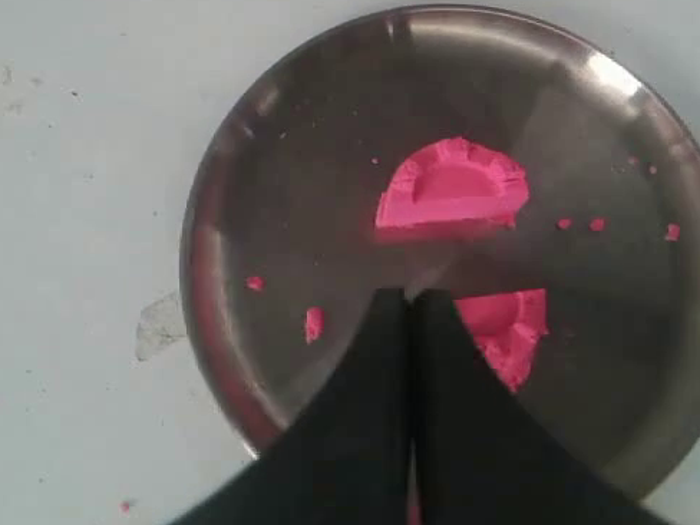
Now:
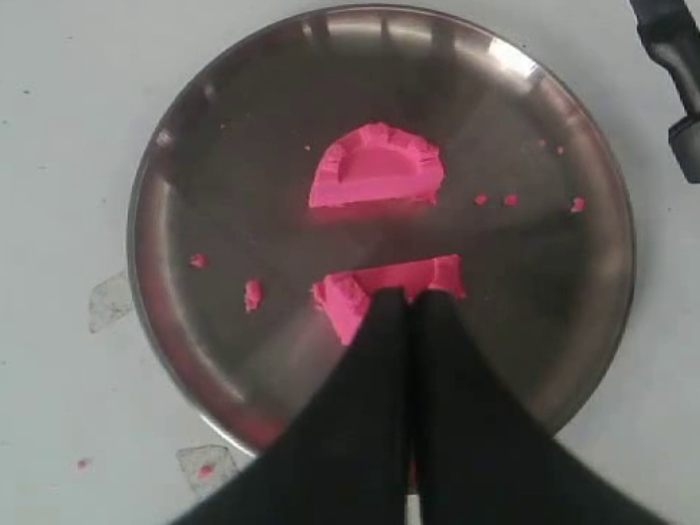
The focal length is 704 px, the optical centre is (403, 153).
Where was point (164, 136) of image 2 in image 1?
[223, 144]
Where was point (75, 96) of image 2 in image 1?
[127, 97]
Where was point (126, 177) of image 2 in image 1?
[180, 187]
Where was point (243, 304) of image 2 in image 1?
[302, 333]
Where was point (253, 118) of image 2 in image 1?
[315, 126]
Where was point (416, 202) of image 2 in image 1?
[493, 225]
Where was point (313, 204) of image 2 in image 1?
[381, 224]
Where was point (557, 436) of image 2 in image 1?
[650, 498]
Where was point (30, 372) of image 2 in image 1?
[73, 400]
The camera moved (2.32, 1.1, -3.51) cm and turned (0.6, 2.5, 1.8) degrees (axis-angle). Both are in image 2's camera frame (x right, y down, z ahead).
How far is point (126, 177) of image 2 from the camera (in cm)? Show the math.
Same point in image 1: (180, 187)
Lens distortion: small
With the camera's turn undone = (180, 187) rotated by (-0.6, -2.5, -1.8) degrees = (147, 203)
Disparity in y = 203 - 177 = 26 px
Pixels from centre = 203 - 153 = 50 px
Depth = (focal length * move down - pixels from centre * move ahead) / disparity = (704 * 1.1 - 50 * (-3.51)) / 26 = (774.4 - (-175.5)) / 26 = 949.9 / 26 = 36.5 cm
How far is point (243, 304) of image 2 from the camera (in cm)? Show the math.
Same point in image 1: (302, 333)
Lens distortion: small
With the camera's turn undone = (302, 333) rotated by (-0.6, -2.5, -1.8) degrees = (276, 346)
Disparity in y = 346 - 304 = 42 px
Pixels from centre = 346 - 153 = 193 px
Depth = (focal length * move down - pixels from centre * move ahead) / disparity = (704 * 1.1 - 193 * (-3.51)) / 42 = (774.4 - (-677.43)) / 42 = 1451.83 / 42 = 34.6 cm
